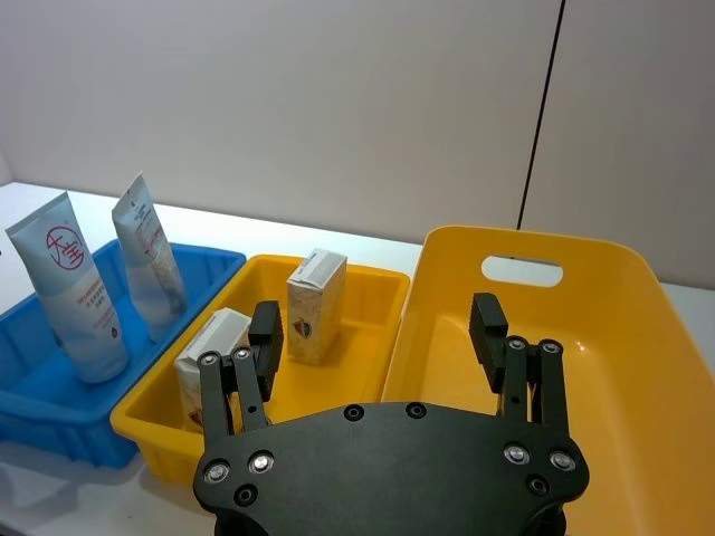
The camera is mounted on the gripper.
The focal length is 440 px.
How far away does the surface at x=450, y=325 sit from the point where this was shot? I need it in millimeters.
Depth: 485mm.
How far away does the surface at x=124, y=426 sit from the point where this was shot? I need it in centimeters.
It's roughly 30cm from the lens.
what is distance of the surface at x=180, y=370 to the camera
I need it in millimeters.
Around 302mm.
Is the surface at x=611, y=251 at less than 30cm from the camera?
Nope.
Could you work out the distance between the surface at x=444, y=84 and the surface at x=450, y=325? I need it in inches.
Approximately 11in.
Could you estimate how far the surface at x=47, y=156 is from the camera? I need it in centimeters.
I'd estimate 78cm.
